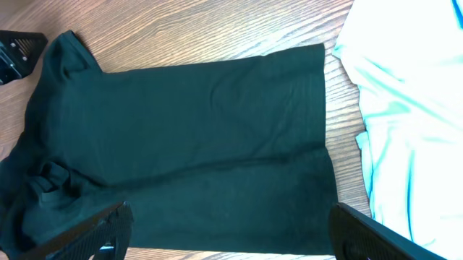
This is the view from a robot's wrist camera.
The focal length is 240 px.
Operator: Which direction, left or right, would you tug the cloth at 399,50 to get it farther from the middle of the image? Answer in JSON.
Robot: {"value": "right"}
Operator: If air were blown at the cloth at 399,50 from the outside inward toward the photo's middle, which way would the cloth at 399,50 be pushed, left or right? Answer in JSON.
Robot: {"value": "left"}
